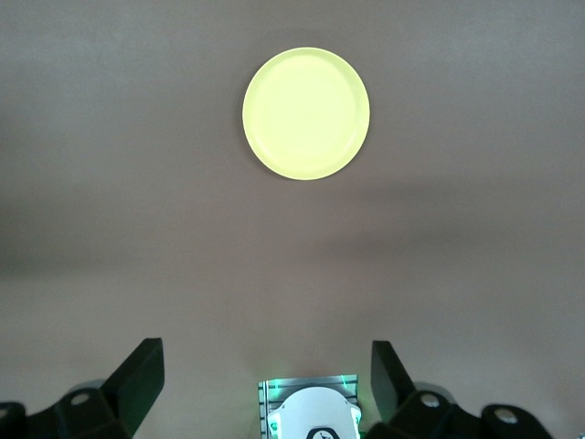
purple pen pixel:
Not in view
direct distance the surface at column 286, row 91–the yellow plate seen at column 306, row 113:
0.042 m
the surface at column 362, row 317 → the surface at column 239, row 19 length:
0.510 m
